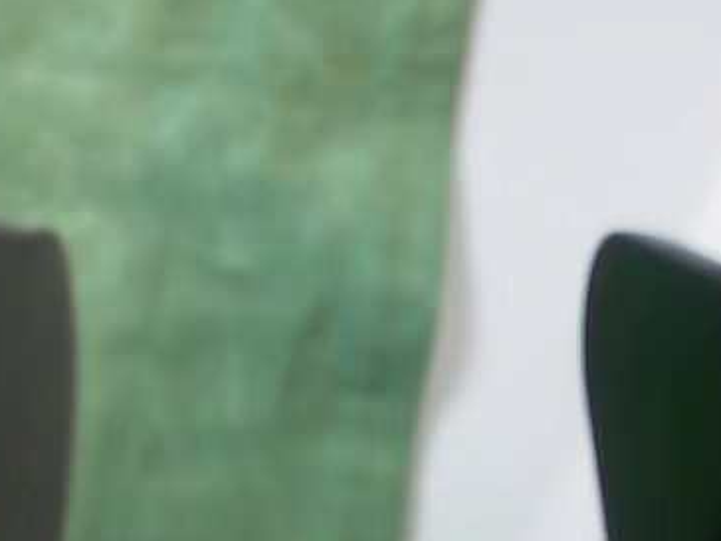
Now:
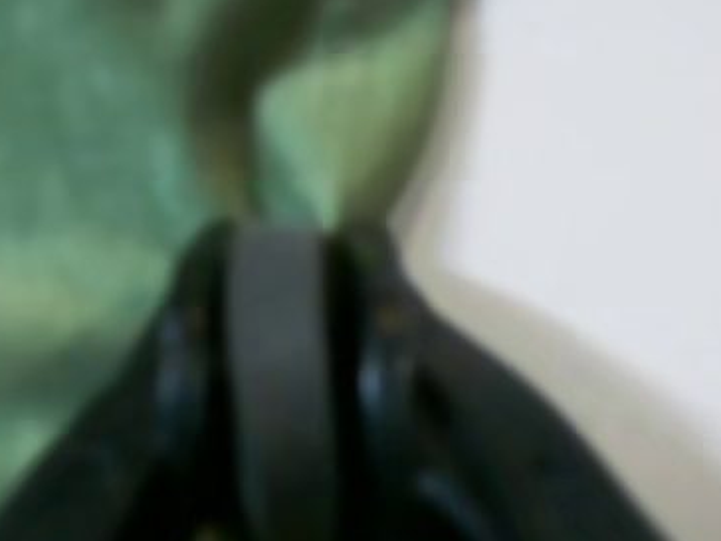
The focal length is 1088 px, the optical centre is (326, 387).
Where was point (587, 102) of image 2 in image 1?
out of view
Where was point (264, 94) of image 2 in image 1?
out of view
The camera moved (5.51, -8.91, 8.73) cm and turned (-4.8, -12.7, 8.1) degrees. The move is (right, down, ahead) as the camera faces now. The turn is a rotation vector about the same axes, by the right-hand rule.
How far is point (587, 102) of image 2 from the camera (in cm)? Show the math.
In image 1: out of view, so can't triangulate
Depth by eye ≈ 11.5 cm
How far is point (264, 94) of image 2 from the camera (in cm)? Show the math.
In image 1: out of view, so can't triangulate
Depth by eye ≈ 11.5 cm
